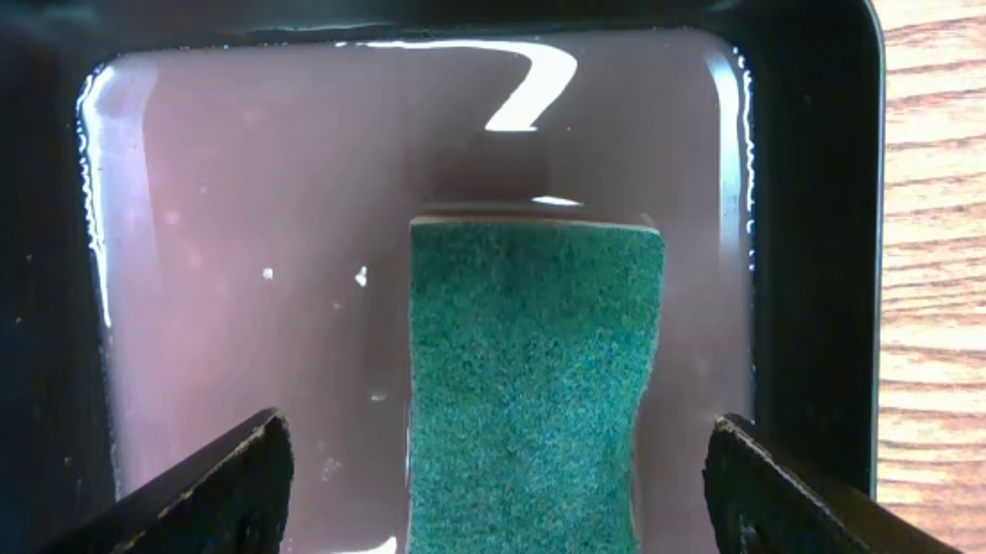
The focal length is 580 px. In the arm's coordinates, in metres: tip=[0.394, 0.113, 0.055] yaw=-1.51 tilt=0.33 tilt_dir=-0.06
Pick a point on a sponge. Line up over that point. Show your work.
Sponge: at (535, 291)
Spot straight below the gripper: (491, 375)
Error right in the image ≈ 0.010 m
Error up in the image ≈ 0.018 m
Image right, in the arm's axes = (cos(yaw), sin(yaw)) = (cos(-1.51), sin(-1.51)) = (0.061, -0.998)
Image up, in the arm's axes = (-sin(yaw), cos(yaw)) = (0.998, 0.061)
Move = error right × image right + error up × image up = 0.010 × (0.061, -0.998) + 0.018 × (0.998, 0.061) = (0.019, -0.009) m
New position = tip + move = (0.394, 0.113) + (0.019, -0.009) = (0.413, 0.104) m
Distance to move = √(0.019² + (-0.009)²) = 0.021 m
Already lined up (within 0.02 m)? 0.021 ≥ 0.02, so no
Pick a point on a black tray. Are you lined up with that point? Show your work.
Black tray: at (29, 18)
Spot straight below the gripper: (491, 375)
Error right in the image ≈ -0.095 m
Error up in the image ≈ 0.076 m
Image right, in the arm's axes = (cos(yaw), sin(yaw)) = (cos(-1.51), sin(-1.51)) = (0.061, -0.998)
Image up, in the arm's axes = (-sin(yaw), cos(yaw)) = (0.998, 0.061)
Move = error right × image right + error up × image up = -0.095 × (0.061, -0.998) + 0.076 × (0.998, 0.061) = (0.070, 0.099) m
New position = tip + move = (0.394, 0.113) + (0.070, 0.099) = (0.464, 0.212) m
Distance to move = √(0.070² + 0.099²) = 0.121 m
Lined up (within 0.02 m)? 0.121 ≥ 0.02, so no
